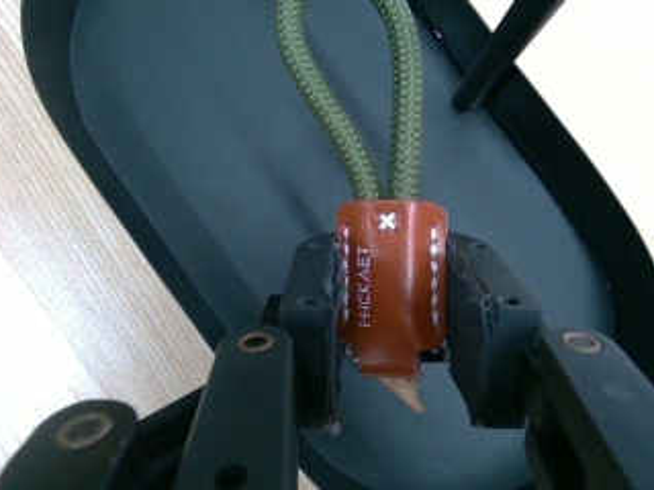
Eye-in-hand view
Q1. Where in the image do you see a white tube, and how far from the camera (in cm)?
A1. I can't tell, because I don't see any white tube.

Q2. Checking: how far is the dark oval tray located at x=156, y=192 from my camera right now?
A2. Around 19.2cm

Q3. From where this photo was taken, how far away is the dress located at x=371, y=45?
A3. I'd need a view that shows the dress, and this one doesn't.

